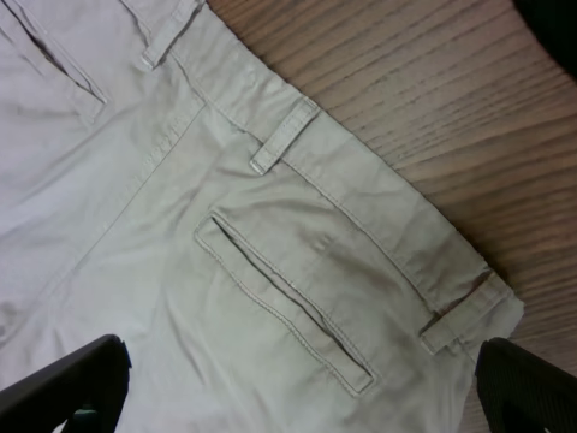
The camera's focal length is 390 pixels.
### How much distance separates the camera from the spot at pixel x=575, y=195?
I'd say 19.6 cm.

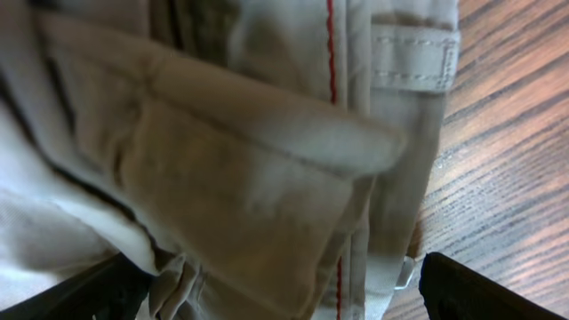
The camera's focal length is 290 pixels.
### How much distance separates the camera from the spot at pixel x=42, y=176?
I'd say 7.5 cm.

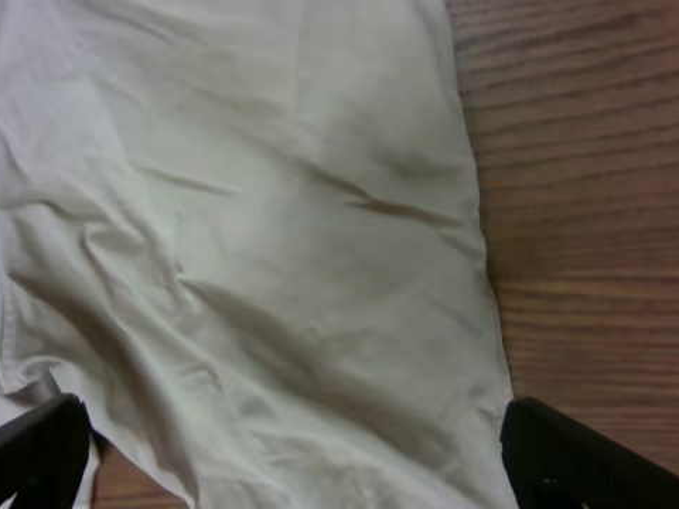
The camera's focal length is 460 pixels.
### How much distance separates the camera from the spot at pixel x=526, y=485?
I'd say 9.1 cm.

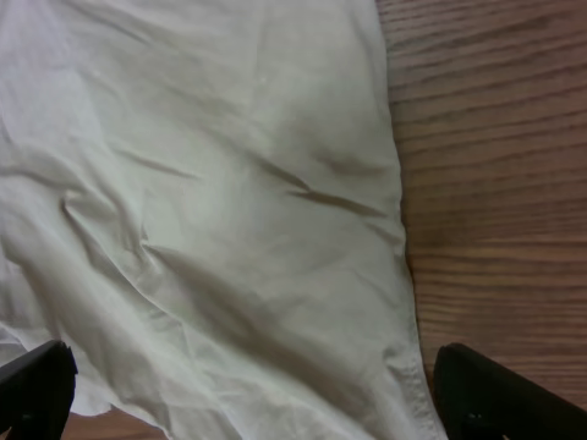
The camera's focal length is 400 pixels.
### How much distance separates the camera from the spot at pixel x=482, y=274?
I'd say 25.6 cm.

